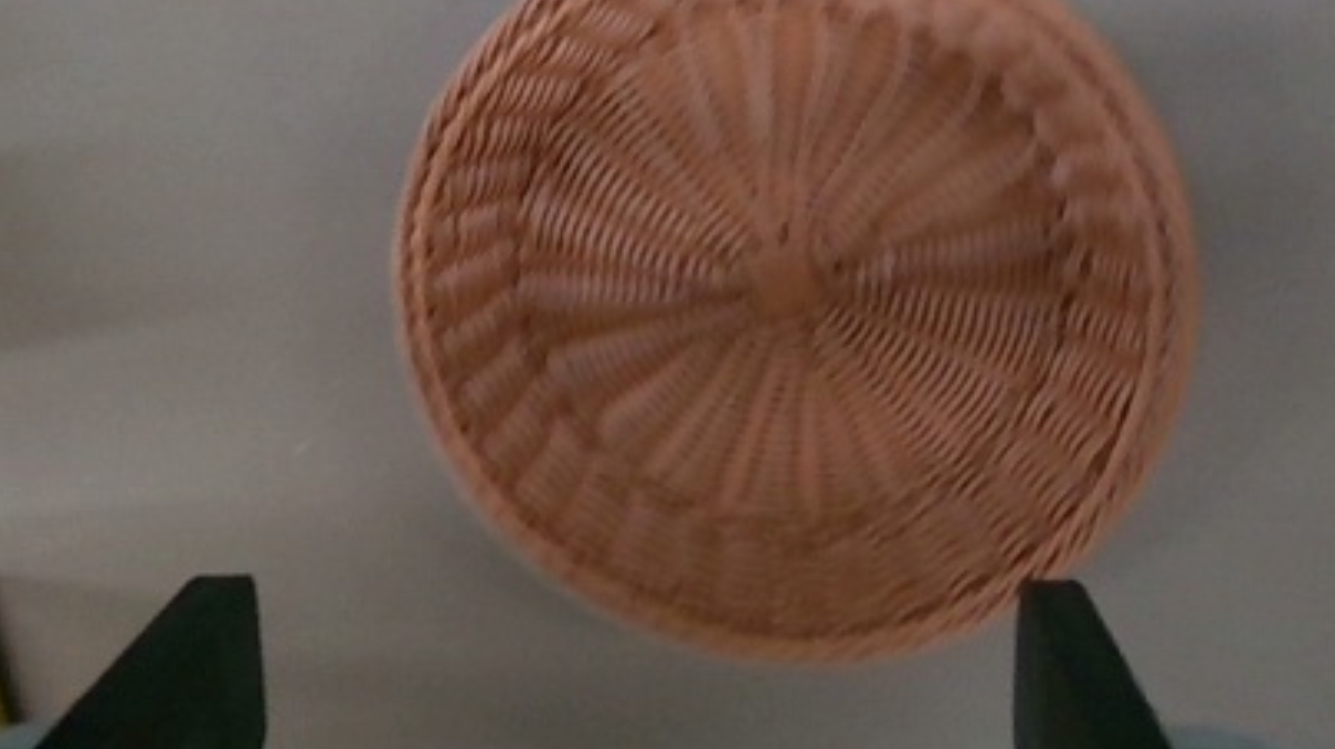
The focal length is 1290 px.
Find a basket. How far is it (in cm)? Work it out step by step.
Pixel: (796, 303)
Endpoints: (399, 280), (1194, 280)
Size in the image = 1194 - 399 = 795 px
Actual size ~ 28.9 cm
Depth = focal length * actual size / size in the image = 1290 * 28.9 / 795 = 46.9 cm
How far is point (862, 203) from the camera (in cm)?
50.2
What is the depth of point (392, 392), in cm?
55.4
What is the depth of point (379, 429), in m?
0.56
